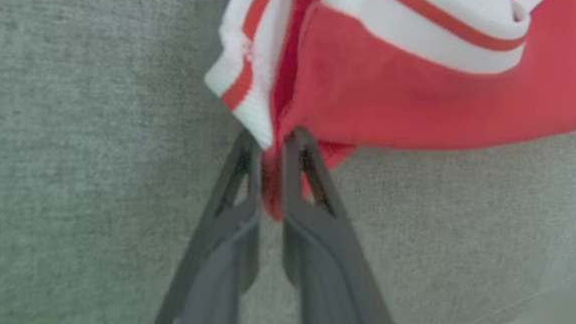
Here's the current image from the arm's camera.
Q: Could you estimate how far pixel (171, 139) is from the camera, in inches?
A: 4.8 in
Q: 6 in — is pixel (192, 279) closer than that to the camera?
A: Yes
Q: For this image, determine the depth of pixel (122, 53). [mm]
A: 114 mm
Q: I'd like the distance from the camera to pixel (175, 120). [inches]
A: 4.8 in
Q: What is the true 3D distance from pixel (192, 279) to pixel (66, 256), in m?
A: 0.051 m
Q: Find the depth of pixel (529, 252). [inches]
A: 9.4 in
